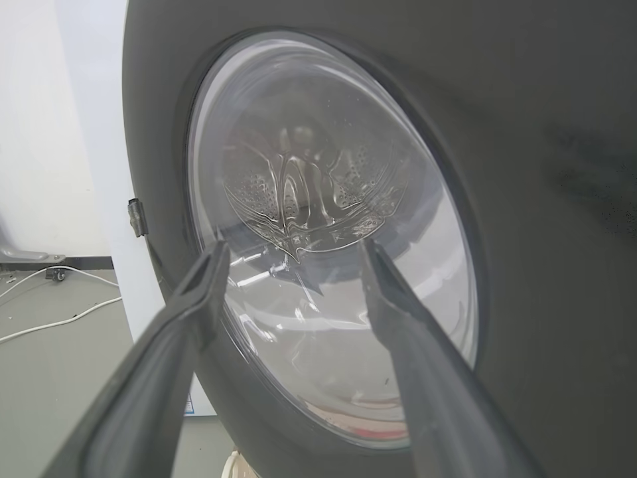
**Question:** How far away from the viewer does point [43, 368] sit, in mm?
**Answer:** Approximately 730 mm

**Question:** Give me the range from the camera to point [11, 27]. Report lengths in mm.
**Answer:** Approximately 756 mm

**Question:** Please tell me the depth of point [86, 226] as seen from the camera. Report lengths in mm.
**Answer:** Approximately 1026 mm

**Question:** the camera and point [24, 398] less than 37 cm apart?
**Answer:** Nope

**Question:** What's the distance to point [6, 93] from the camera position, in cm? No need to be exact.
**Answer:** Approximately 82 cm

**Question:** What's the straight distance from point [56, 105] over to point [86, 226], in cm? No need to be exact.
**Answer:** Approximately 38 cm

